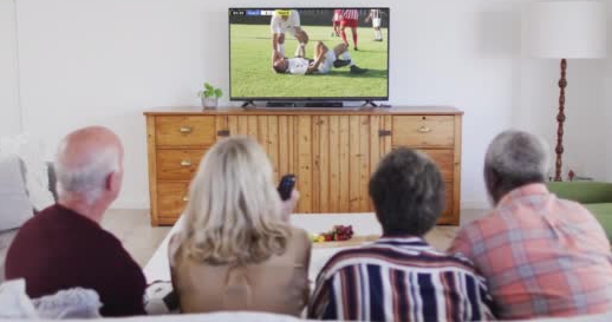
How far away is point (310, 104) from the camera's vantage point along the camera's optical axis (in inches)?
210

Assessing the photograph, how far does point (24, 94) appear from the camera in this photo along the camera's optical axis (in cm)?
560

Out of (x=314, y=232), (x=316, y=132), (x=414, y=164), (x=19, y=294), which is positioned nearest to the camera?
(x=19, y=294)

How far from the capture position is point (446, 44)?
5459 mm

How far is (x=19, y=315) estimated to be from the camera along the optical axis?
1423 mm

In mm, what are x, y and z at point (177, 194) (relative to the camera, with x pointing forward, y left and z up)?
(5113, 939, -242)

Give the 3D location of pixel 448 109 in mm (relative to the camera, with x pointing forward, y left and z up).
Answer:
(5164, -1054, 385)

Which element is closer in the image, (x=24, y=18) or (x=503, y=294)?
(x=503, y=294)

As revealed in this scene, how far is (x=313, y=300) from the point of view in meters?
1.71

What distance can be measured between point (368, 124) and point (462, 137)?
3.10 ft

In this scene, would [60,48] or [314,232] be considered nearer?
[314,232]

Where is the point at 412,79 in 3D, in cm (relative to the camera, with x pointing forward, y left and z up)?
(552, -85, 64)

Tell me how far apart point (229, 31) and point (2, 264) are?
277 centimetres

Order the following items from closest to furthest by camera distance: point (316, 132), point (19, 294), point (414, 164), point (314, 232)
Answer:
point (19, 294) < point (414, 164) < point (314, 232) < point (316, 132)

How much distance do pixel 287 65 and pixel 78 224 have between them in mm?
3690

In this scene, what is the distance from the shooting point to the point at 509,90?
18.1 ft

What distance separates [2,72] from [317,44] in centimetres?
254

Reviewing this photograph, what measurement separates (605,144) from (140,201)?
3749mm

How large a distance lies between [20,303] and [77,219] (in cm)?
35

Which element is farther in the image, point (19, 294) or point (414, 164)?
point (414, 164)

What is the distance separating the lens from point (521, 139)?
2.03 meters

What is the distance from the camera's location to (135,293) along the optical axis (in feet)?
5.85

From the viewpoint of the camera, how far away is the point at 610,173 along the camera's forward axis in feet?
17.7
